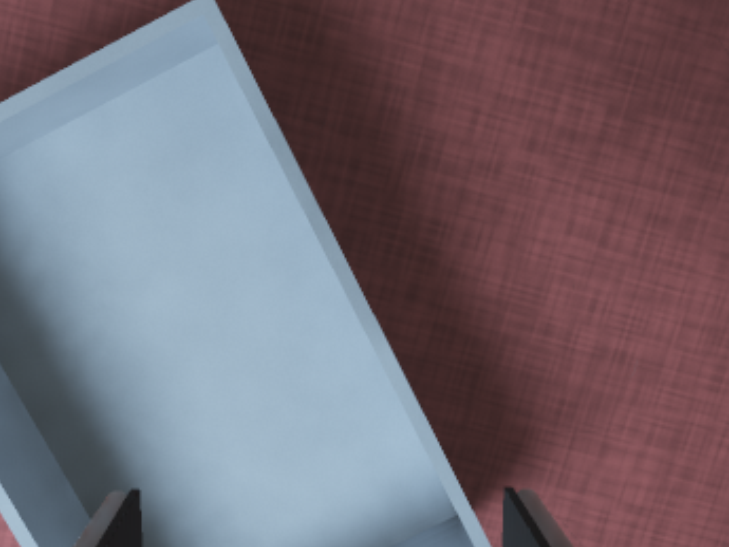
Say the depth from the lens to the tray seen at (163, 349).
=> 224 mm
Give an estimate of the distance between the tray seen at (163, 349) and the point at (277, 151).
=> 79 mm
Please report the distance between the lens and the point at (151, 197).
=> 219 mm
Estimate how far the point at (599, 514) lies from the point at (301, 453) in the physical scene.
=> 103 mm
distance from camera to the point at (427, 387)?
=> 236 mm
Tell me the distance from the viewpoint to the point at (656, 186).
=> 235 mm
